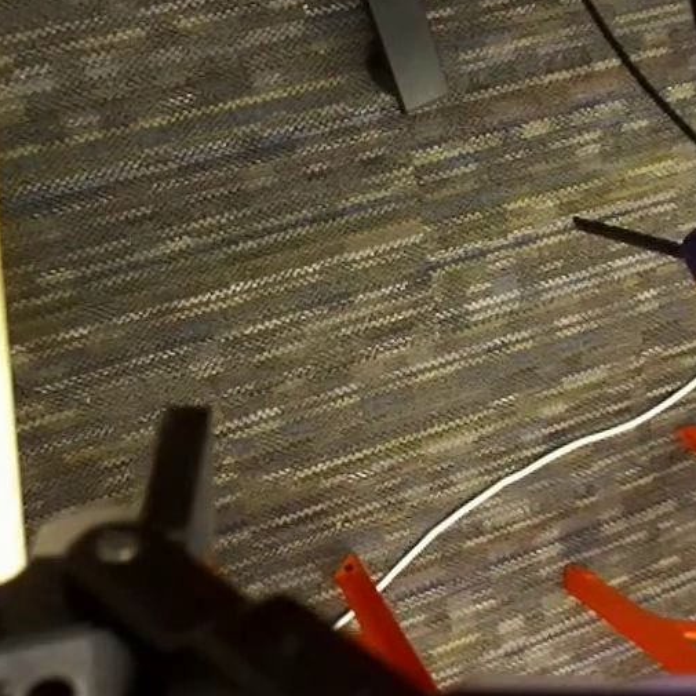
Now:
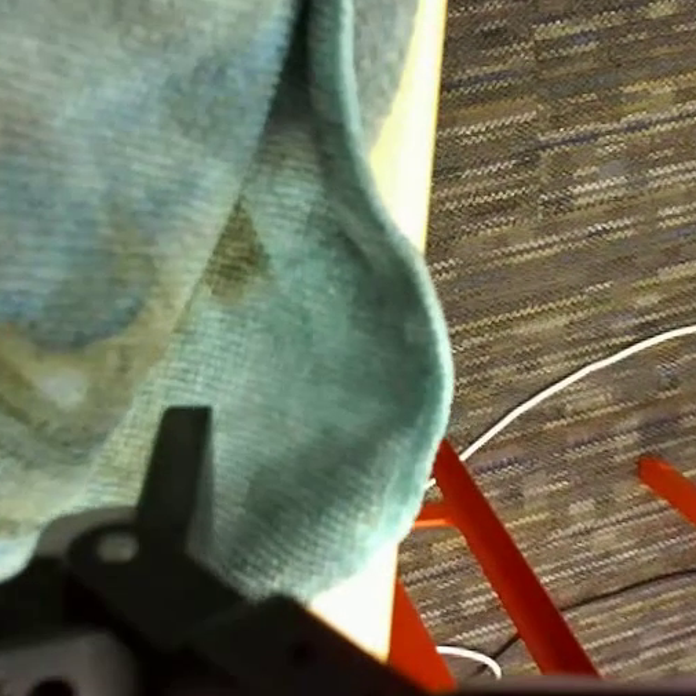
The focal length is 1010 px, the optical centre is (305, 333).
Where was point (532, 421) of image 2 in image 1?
[451, 540]
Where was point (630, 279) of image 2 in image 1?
[534, 390]
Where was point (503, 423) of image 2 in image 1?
[422, 545]
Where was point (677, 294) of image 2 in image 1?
[583, 401]
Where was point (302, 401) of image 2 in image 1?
out of view
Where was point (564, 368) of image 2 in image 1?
[478, 484]
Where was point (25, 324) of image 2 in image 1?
out of view
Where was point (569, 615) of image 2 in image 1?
out of view
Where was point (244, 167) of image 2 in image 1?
out of view
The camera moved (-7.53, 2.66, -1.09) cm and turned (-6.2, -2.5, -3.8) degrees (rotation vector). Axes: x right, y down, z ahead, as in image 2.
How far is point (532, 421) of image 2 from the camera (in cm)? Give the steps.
Same point in image 1: (451, 540)
Lens distortion: small
With the camera's turn undone = (451, 540) rotated by (6.2, 2.5, 3.8) degrees = (483, 440)
Disparity in x = 483 - 532 = -49 px
Pixels from centre = 483 - 305 = 178 px
Depth = (focal length * move right - pixels from centre * move ahead) / disparity = (1010 * (-7.53) - 178 * (-1.09)) / (-49) = (-7605.3 - (-194.02)) / (-49) = -7411.28 / (-49) = 151.3 cm
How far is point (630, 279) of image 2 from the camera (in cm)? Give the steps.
Same point in image 1: (534, 390)
Lens distortion: small
With the camera's turn undone = (534, 390) rotated by (6.2, 2.5, 3.8) degrees = (580, 297)
Disparity in x = 580 - 630 = -50 px
Pixels from centre = 580 - 305 = 275 px
Depth = (focal length * move right - pixels from centre * move ahead) / disparity = (1010 * (-7.53) - 275 * (-1.09)) / (-50) = (-7605.3 - (-299.75)) / (-50) = -7305.55 / (-50) = 146.1 cm
